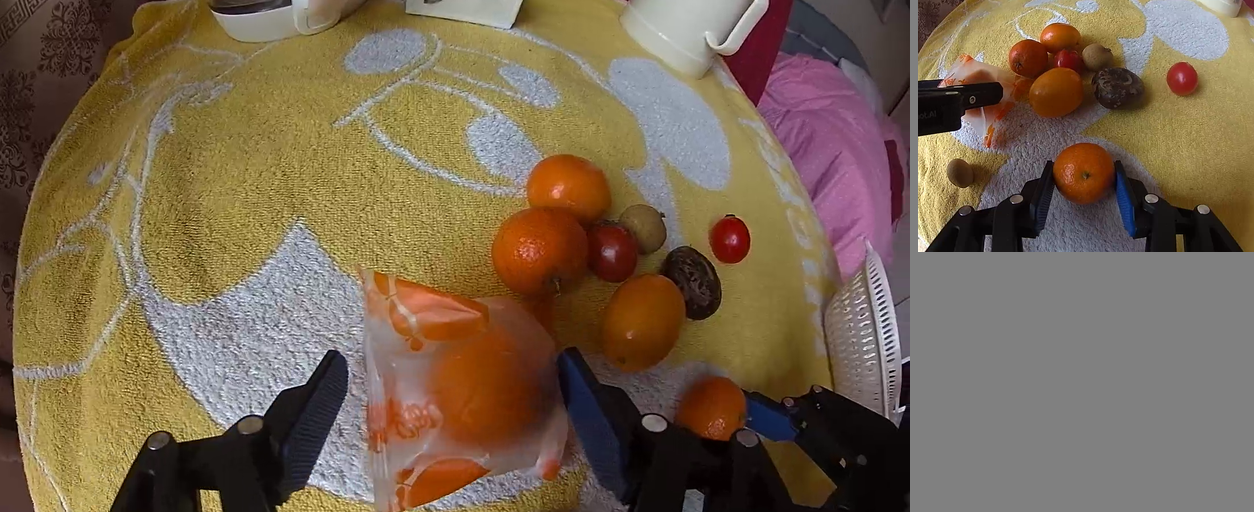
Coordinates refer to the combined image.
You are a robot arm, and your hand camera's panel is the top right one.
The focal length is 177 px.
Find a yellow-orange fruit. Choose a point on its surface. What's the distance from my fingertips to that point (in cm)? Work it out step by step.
Where the fingertips would meet: at (1084, 170), depth ≈ 12.9 cm
Yellow-orange fruit: at (1055, 91), depth ≈ 12.7 cm
Forward = object depth - fingertip depth = 12.7 - 12.9 = -0.2 cm
Right of the fingertips ≈ -2.1 cm
Down from the fingertips ≈ -5.9 cm
Straight-line distance = sqrt(forward^2 + right^2 + down^2) = sqrt((-0.2)^2 + (-2.1)^2 + (-5.9)^2) = 6.3 cm
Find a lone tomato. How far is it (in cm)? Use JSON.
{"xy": [1182, 78], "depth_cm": 12.9}
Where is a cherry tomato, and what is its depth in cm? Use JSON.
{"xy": [1068, 60], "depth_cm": 15.1}
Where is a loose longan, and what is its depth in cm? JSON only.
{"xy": [960, 172], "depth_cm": 12.0}
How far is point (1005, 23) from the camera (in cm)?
23.0
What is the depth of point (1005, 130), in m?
0.153
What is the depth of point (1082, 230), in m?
0.111
